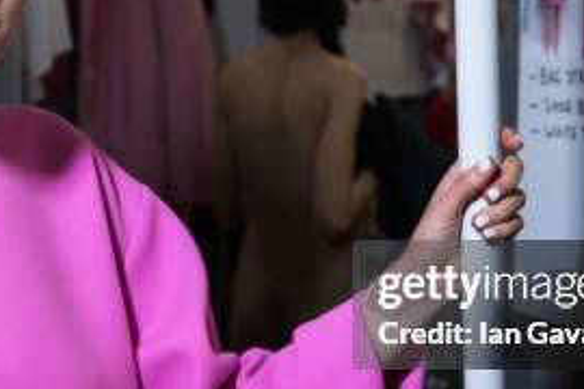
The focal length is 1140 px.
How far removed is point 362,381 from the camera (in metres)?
0.89

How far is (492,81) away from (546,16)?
23.3 inches

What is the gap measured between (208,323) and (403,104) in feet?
9.33

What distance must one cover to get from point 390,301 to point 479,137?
142 millimetres

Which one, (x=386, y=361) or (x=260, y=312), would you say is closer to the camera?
(x=386, y=361)

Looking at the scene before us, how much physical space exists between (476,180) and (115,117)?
1666mm

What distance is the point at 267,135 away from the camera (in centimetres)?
242

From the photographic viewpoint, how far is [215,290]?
2692 mm

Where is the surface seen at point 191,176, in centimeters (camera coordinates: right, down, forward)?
(-22, -4, 249)

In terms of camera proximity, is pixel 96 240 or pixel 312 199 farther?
pixel 312 199

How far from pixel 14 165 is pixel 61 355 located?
0.17m

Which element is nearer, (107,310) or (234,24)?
(107,310)

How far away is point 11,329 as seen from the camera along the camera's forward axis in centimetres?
88

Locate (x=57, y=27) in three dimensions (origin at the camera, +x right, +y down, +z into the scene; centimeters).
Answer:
(-47, -33, 225)

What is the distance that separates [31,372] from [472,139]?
0.38m

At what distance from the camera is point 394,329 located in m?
0.89

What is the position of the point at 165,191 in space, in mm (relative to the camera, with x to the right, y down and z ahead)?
(-276, -7, 2478)

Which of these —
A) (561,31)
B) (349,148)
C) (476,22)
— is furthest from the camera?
(349,148)

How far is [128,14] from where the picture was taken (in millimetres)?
2427

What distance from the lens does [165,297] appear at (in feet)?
3.24

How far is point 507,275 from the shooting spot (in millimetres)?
995

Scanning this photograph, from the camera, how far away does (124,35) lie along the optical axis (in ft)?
7.98

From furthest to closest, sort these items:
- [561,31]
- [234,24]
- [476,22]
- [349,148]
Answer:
1. [234,24]
2. [349,148]
3. [561,31]
4. [476,22]
